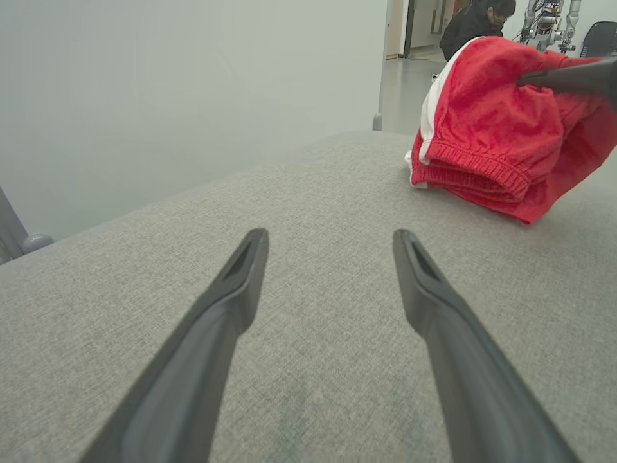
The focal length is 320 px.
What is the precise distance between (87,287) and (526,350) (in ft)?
0.897

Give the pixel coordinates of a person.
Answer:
[475, 22]

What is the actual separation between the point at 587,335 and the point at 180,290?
0.818 ft

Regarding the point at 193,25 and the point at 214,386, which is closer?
the point at 214,386

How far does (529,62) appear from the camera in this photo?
0.247m

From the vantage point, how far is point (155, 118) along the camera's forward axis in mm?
576

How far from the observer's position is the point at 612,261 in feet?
0.752

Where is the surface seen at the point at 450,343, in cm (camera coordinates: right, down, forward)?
(3.1, 2.4, 6.8)

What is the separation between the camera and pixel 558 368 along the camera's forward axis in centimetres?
15.8

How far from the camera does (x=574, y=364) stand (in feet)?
0.523

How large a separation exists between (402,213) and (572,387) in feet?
0.552

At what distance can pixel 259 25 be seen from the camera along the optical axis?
65.0 cm

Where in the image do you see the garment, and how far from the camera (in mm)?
(501, 136), 257 mm

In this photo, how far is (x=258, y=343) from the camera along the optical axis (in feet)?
0.561

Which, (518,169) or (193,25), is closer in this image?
(518,169)

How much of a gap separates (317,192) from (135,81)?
1.406ft

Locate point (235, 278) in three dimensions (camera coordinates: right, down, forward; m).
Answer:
(-0.019, 0.012, 0.083)

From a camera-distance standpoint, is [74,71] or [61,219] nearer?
[74,71]

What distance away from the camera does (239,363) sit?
0.161 metres
